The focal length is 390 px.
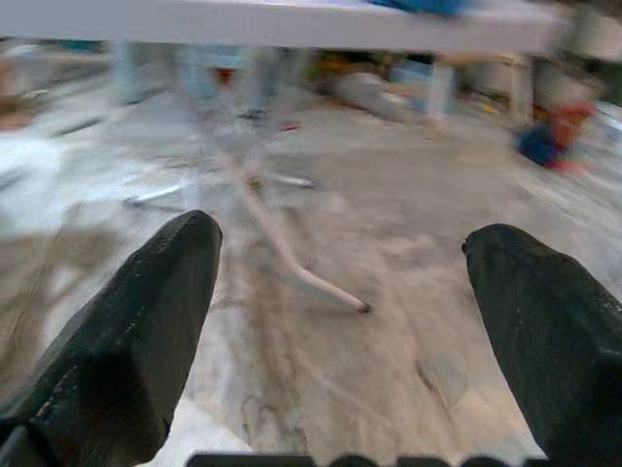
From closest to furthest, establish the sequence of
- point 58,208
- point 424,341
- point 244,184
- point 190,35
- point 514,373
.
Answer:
1. point 514,373
2. point 190,35
3. point 244,184
4. point 424,341
5. point 58,208

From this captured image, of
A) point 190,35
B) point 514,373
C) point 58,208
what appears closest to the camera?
point 514,373

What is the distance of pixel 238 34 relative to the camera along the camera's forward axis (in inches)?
15.49

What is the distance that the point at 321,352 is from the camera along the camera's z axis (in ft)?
3.05

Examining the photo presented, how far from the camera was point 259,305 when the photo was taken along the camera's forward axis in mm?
1007

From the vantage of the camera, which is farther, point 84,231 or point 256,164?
point 84,231

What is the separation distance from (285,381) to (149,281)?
2.854ft

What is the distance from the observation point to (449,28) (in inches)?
17.69

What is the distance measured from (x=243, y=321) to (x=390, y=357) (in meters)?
0.36

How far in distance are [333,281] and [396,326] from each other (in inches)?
8.06

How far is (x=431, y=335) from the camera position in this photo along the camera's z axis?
39.36 inches

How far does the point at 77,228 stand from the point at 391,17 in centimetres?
107.3

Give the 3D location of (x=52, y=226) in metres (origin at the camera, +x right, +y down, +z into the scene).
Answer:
(-0.745, -0.010, 1.138)

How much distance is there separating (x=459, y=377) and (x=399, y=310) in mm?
212

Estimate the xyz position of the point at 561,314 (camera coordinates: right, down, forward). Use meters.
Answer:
(0.042, 0.014, 0.067)

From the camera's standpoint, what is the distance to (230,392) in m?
0.84

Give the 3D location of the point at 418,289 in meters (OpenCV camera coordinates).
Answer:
(0.302, 0.168, 1.110)

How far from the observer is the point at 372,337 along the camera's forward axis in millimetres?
975

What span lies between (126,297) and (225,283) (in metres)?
1.01

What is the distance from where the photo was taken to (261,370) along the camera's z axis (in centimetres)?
88.6

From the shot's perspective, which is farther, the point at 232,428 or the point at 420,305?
the point at 420,305

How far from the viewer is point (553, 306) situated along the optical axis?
0.07m

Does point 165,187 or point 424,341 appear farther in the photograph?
point 165,187
